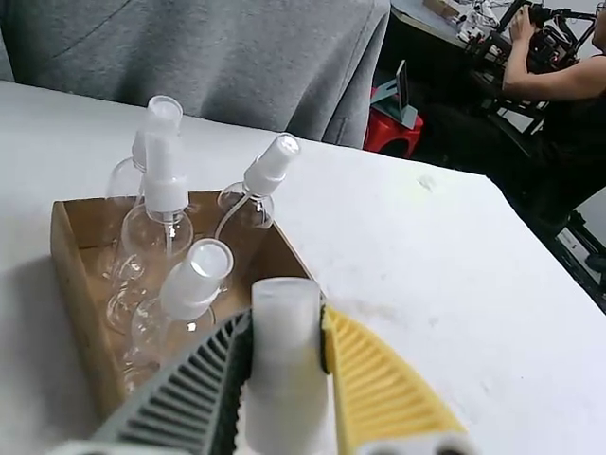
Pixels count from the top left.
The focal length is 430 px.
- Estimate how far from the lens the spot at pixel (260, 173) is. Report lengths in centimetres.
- 26.3 centimetres.
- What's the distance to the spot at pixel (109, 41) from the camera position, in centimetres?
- Estimated at 40.2 centimetres.
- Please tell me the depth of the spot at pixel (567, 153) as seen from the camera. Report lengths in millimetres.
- I'd say 1321 millimetres.
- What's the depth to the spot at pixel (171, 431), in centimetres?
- About 7.9 centimetres.
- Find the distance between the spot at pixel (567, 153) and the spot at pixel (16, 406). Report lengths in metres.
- About 1.491 metres apart.
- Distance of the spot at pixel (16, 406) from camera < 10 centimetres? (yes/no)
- No.
